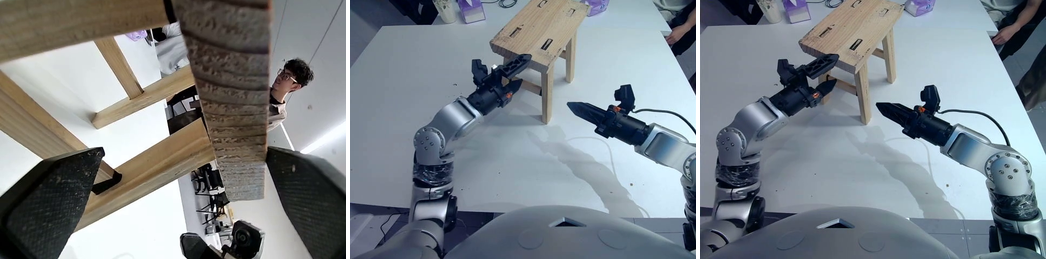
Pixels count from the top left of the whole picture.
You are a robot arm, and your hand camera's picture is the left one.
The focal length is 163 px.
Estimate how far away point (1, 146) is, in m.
0.172
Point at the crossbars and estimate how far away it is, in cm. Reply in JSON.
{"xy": [156, 162], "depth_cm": 12.5}
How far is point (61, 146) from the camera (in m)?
0.107
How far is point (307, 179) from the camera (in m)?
0.059
